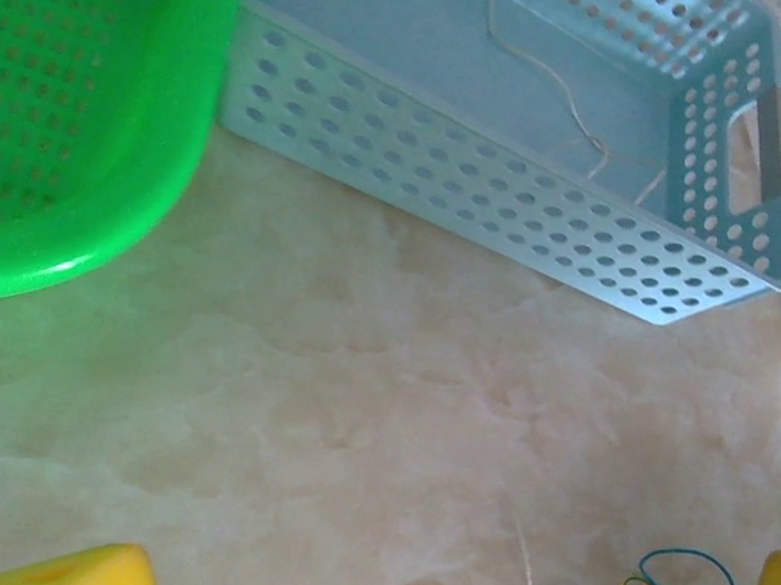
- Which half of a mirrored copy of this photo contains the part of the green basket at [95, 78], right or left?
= right
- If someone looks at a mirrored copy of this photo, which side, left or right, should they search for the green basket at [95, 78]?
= right
